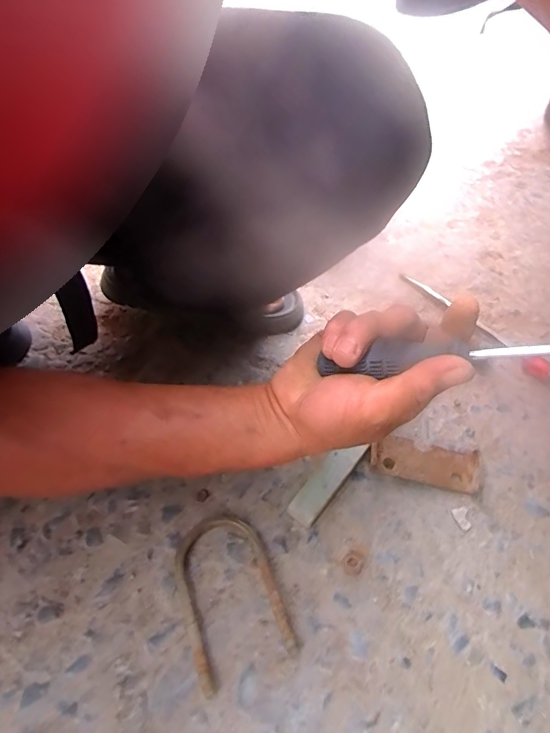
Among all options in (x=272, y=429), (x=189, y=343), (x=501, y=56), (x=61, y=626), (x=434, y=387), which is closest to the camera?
(x=434, y=387)

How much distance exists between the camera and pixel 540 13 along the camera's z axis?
26.0 cm

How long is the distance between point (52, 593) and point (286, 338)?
0.38m

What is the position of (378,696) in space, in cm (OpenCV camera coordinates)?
(7.5, 24.1, 31.3)

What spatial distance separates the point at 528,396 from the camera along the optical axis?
510mm

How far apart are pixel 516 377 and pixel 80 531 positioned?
519 millimetres

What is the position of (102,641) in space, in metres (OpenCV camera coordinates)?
(-0.137, 0.219, 0.341)

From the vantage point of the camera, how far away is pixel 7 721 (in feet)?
1.00

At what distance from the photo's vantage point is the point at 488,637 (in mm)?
337

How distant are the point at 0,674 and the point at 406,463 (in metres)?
0.38

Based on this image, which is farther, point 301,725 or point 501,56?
point 501,56

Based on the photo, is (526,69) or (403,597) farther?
(526,69)

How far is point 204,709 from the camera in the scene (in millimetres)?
311

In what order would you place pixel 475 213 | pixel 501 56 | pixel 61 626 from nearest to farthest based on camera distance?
pixel 61 626 < pixel 475 213 < pixel 501 56

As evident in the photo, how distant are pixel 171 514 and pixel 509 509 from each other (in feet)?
1.06

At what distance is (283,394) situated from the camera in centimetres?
29.6

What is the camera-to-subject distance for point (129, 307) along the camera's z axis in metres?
0.63

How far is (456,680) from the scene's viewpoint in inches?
12.58

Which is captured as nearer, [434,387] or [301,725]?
[434,387]

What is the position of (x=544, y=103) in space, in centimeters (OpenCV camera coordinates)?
(71.9, -70.1, 114.4)

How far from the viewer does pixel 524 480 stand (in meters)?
0.43

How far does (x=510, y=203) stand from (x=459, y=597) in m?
0.79

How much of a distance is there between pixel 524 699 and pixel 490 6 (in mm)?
1027
